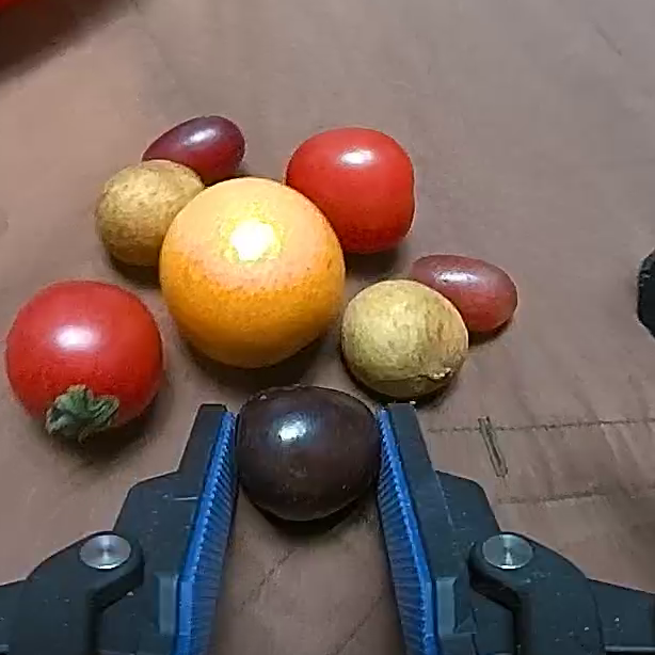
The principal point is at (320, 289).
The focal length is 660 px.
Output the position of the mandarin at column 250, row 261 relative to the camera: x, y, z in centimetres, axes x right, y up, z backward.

(-1.0, 0.0, -12.4)

